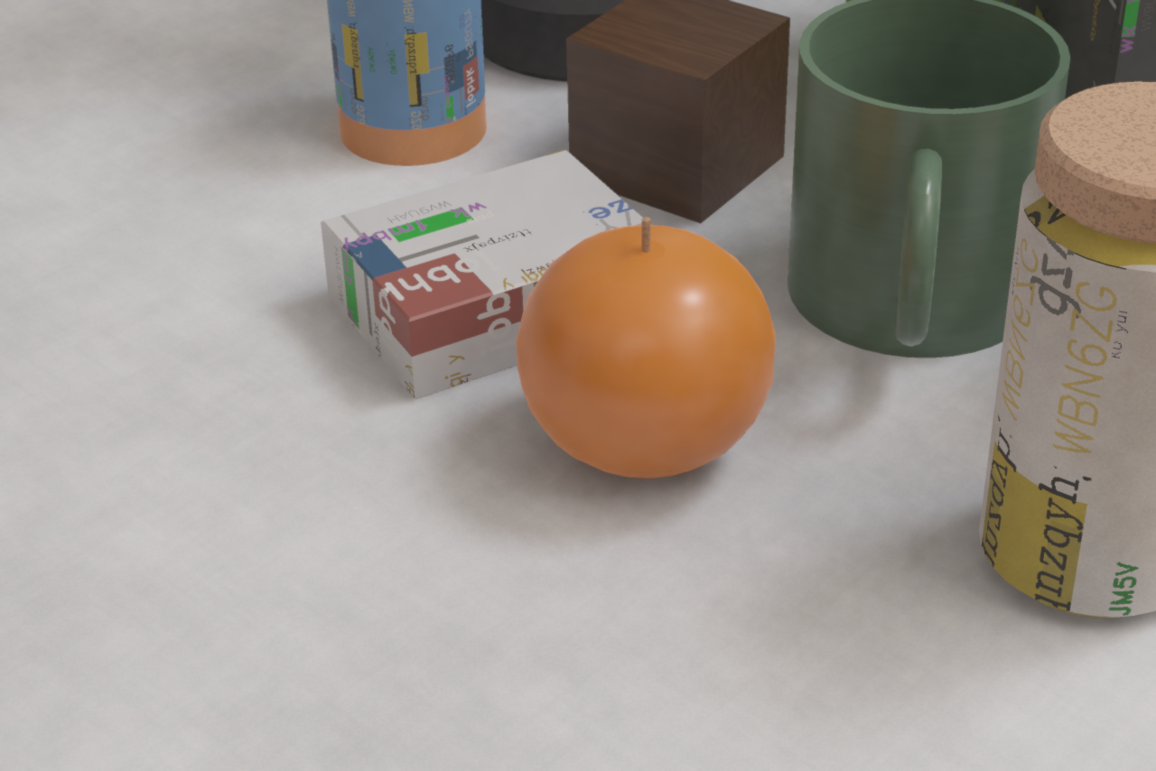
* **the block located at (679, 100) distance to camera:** 70.0cm
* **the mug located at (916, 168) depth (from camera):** 60.0cm
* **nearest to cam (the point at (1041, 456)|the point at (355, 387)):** the point at (1041, 456)
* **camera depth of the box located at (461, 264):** 64.7cm
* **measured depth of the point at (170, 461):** 61.8cm
